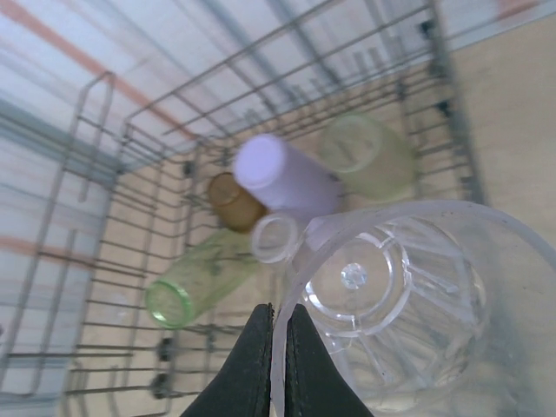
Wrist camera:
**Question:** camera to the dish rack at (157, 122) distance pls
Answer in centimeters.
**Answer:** 74.3 centimeters

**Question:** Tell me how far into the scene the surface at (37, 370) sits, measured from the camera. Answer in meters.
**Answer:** 0.720 meters

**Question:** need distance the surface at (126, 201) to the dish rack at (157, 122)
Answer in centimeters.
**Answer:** 21.6 centimeters

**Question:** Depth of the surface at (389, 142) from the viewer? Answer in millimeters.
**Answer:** 313 millimeters

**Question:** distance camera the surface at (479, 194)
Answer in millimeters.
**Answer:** 305 millimeters

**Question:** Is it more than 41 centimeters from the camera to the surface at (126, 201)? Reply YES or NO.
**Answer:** YES

